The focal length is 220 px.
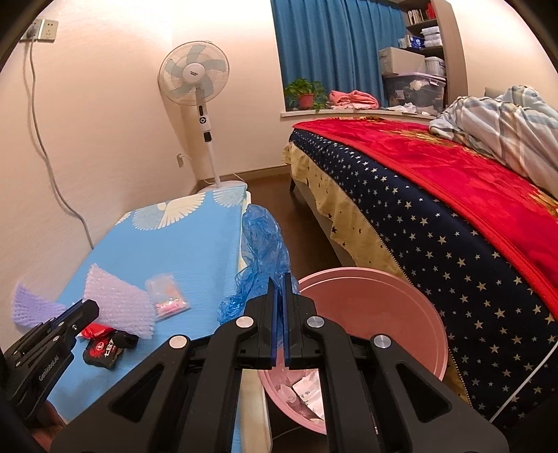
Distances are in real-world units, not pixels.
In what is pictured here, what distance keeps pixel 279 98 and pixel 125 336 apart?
165.7cm

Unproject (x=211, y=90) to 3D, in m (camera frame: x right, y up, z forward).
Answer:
(-0.420, 0.866, 1.090)

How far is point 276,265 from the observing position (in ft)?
0.397

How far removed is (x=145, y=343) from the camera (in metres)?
0.228

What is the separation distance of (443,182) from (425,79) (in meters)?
2.180

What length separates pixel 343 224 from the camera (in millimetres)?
500

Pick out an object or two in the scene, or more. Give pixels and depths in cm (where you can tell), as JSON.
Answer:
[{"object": "black-red packet", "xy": [103, 352]}, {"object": "bed", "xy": [436, 195], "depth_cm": 23.3}, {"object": "pink bin", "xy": [366, 307], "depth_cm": 32.6}, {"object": "crumpled blue plastic bag", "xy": [263, 254], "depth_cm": 12.5}]

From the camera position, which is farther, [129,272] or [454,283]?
[129,272]

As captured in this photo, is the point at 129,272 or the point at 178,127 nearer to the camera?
the point at 129,272

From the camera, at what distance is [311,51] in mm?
1656

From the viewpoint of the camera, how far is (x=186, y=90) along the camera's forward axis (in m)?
1.021

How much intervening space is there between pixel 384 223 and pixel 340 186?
0.190 metres

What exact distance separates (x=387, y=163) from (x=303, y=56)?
2140mm

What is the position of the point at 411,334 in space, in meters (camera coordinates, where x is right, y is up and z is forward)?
(0.203, -0.161, 0.253)

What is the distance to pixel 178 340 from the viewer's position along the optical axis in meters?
0.063

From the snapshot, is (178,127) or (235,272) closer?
(235,272)

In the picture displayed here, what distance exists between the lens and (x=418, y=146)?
0.389 metres

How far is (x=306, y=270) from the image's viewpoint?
0.845 meters
